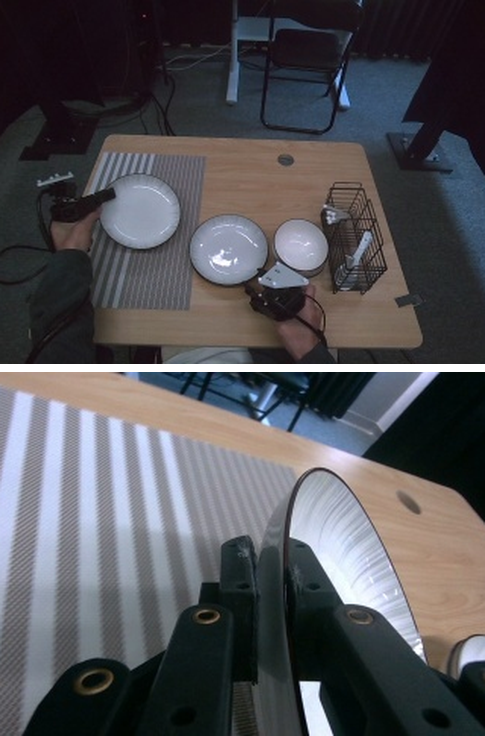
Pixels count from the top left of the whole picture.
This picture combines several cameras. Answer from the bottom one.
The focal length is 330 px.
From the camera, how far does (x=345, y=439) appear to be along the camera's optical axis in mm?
2372

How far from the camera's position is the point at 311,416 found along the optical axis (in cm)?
232.0

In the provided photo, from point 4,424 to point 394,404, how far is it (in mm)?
2921

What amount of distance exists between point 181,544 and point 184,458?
4.07 inches

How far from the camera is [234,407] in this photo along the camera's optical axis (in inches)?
71.52

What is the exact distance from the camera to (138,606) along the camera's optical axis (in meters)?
0.194

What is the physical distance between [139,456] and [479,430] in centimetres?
156.6

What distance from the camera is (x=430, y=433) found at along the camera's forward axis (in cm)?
139.9

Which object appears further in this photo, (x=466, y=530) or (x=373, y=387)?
(x=373, y=387)

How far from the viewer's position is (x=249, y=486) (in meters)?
0.325

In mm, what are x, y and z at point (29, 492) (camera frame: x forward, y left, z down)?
(202, 134, -39)

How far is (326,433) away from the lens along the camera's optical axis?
2.264m

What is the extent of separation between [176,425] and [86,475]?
12.8cm

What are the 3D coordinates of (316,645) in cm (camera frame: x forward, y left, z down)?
(8.1, -1.8, 2.2)

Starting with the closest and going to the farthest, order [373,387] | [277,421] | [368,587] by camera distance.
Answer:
1. [368,587]
2. [277,421]
3. [373,387]

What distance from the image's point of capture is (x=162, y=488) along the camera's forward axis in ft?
0.865

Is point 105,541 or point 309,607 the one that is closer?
point 309,607

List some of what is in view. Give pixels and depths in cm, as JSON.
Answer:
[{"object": "plate", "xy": [351, 547], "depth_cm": 20.8}]
